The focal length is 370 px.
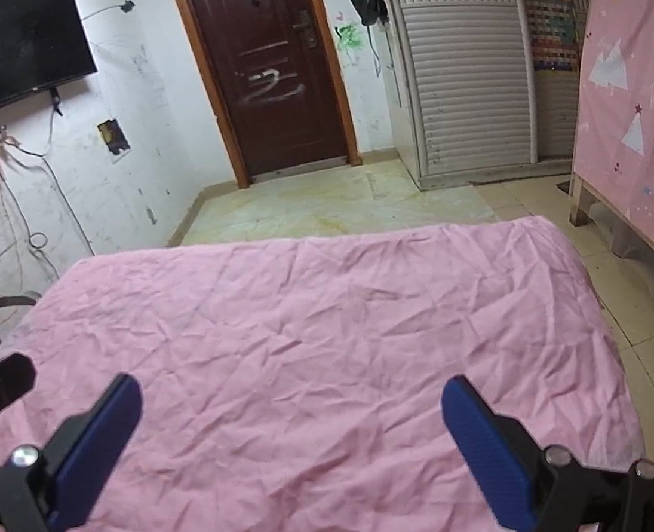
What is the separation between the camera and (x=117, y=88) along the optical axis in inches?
62.75

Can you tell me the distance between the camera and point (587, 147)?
1223mm

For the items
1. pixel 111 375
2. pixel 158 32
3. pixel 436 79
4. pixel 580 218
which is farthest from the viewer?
pixel 158 32

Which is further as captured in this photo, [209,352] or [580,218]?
[580,218]

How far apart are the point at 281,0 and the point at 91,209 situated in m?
1.747

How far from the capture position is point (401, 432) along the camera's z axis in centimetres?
17.3

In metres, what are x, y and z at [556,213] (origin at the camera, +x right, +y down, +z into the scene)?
(1.177, -0.273, 1.599)

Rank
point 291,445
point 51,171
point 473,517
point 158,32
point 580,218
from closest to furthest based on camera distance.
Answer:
point 473,517
point 291,445
point 51,171
point 580,218
point 158,32

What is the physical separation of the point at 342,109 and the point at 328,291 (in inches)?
90.29

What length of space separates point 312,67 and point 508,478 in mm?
2516

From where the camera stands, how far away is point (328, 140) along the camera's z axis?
97.52 inches

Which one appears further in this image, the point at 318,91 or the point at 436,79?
the point at 318,91

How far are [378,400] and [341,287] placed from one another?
0.341ft

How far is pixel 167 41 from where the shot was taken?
1.964 meters

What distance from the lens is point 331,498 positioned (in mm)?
148

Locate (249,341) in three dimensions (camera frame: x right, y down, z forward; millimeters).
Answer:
(-53, 53, 250)

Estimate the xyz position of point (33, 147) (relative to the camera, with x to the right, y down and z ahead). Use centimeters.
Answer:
(-106.9, -46.0, 98.9)

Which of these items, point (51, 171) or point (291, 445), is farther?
point (51, 171)

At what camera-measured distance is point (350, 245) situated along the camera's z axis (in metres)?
0.315

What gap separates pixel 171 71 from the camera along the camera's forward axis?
2089 mm

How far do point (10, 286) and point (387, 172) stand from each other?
7.039 feet

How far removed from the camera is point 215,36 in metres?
2.021

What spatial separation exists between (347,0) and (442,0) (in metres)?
0.732
